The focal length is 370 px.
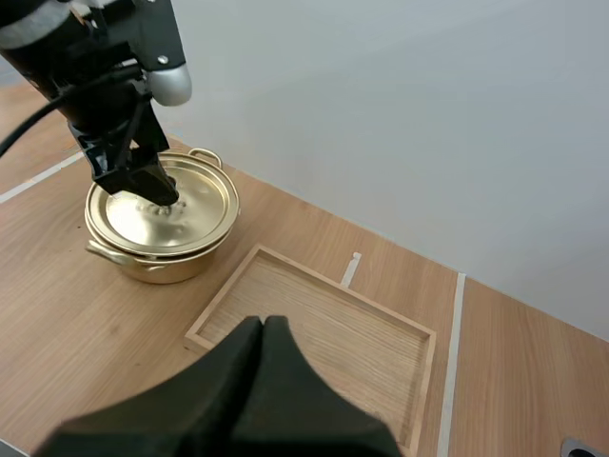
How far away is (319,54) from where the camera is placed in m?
0.455

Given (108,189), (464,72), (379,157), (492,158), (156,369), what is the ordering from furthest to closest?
1. (379,157)
2. (492,158)
3. (464,72)
4. (156,369)
5. (108,189)

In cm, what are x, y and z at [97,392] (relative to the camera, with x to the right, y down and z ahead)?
(-19.9, 15.3, 34.8)

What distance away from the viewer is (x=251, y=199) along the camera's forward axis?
23.08 inches

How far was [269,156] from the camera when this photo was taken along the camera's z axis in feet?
1.922

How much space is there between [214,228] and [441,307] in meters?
0.334

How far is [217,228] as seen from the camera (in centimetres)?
42.8

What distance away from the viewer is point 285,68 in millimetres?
482

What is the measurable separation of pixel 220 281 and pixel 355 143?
0.261 metres

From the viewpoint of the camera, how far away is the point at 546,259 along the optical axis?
0.511m

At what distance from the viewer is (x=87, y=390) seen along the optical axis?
1.136ft

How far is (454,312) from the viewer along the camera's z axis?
0.525 m

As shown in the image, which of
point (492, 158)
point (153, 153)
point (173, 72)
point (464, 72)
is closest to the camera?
point (173, 72)

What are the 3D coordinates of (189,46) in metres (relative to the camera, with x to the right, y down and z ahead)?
(-0.165, -0.263, 0.517)

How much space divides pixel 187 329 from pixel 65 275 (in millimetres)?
157

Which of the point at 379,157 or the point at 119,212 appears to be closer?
the point at 119,212

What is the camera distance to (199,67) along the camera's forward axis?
53.2 centimetres

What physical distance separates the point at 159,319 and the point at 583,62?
51.5 cm

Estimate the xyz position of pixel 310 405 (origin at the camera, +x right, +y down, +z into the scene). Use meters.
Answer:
(0.001, 0.029, 0.061)

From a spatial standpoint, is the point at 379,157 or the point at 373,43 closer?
the point at 373,43

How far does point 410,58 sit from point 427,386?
371 mm

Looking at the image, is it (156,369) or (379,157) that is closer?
(156,369)

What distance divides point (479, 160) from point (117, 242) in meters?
0.431
